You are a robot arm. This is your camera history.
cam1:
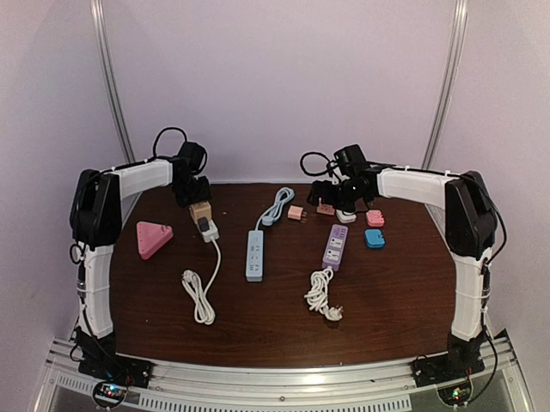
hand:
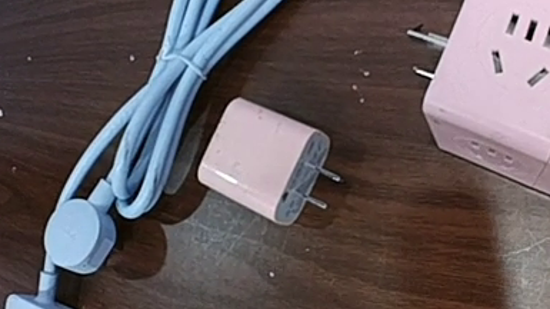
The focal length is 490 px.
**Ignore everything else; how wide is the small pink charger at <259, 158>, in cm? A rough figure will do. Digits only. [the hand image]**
5

